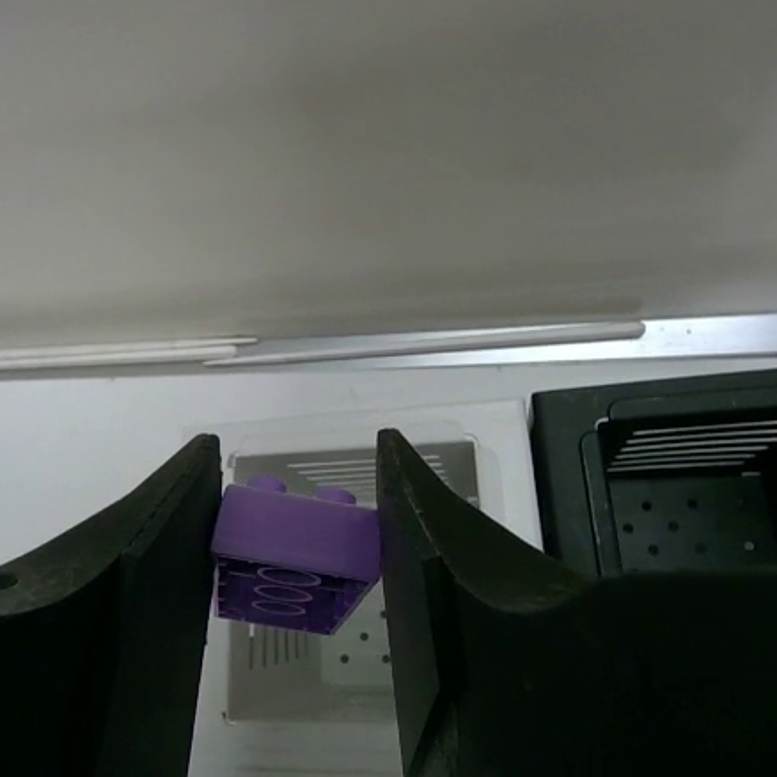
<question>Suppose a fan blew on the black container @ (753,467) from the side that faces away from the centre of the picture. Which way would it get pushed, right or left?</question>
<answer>Left.</answer>
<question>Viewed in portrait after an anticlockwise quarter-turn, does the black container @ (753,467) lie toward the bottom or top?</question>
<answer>Top.</answer>
